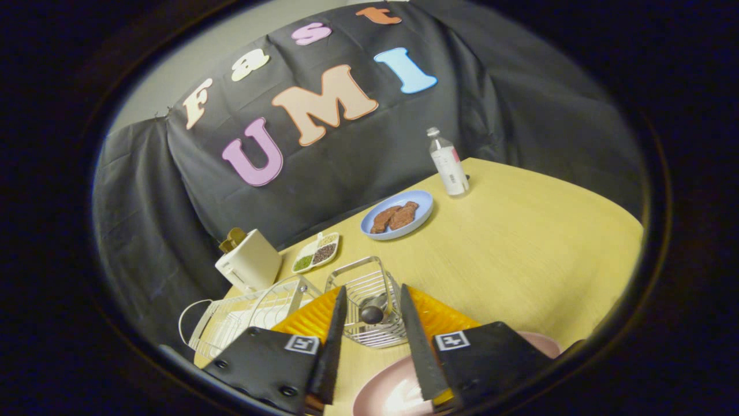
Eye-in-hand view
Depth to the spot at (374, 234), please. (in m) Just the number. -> 0.424
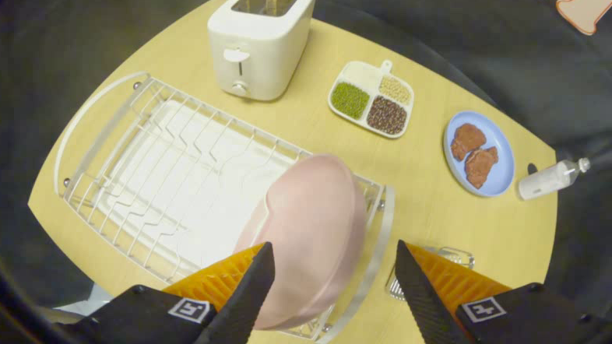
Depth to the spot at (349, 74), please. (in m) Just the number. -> 0.453
